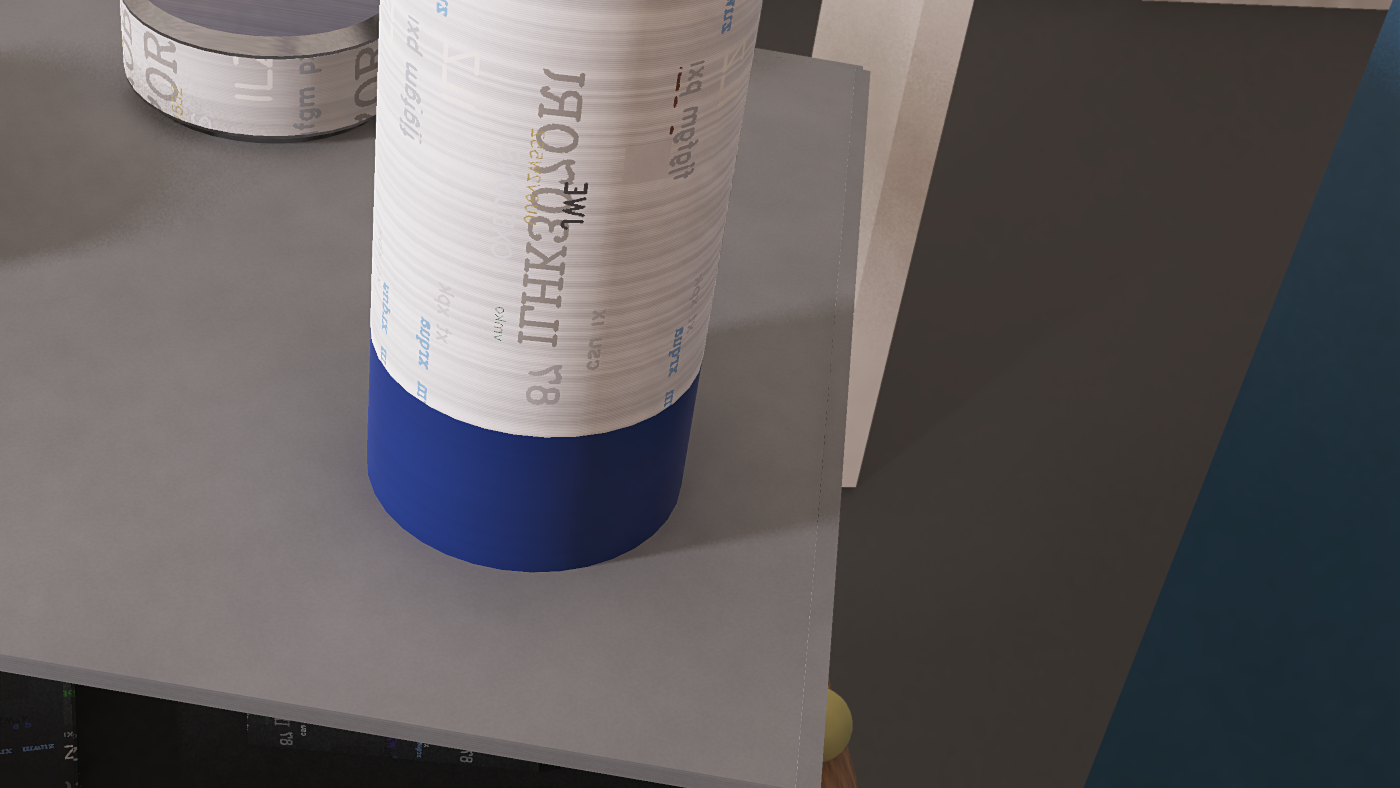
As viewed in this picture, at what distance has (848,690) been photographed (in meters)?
2.046

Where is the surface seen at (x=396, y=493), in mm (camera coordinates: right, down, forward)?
(-69, 23, 428)

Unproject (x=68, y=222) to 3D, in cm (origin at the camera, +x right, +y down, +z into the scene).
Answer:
(-17.1, -4.6, 50.8)

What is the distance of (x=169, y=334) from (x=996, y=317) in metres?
2.244

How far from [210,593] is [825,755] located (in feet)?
2.009

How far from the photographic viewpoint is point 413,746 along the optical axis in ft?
1.847

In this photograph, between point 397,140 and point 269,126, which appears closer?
point 397,140

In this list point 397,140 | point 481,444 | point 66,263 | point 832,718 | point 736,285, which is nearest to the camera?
point 397,140

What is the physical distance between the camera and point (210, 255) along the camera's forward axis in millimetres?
505

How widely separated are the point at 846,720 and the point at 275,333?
56.3cm

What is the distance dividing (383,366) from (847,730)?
61.2cm

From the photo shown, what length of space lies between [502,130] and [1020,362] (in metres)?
2.265

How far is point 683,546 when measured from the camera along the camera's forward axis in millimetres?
439

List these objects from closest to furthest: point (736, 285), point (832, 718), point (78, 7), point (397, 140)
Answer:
point (397, 140)
point (736, 285)
point (78, 7)
point (832, 718)

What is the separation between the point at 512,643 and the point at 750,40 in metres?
0.139

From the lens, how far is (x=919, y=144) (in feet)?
6.591

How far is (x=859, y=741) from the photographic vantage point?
78.35 inches

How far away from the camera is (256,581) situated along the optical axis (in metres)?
0.412

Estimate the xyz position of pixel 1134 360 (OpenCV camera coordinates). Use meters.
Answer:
(0.603, -0.046, 2.611)

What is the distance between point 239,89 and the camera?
0.536m

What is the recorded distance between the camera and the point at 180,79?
53.8cm

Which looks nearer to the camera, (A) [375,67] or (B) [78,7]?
(A) [375,67]

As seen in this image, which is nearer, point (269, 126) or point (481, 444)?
point (481, 444)
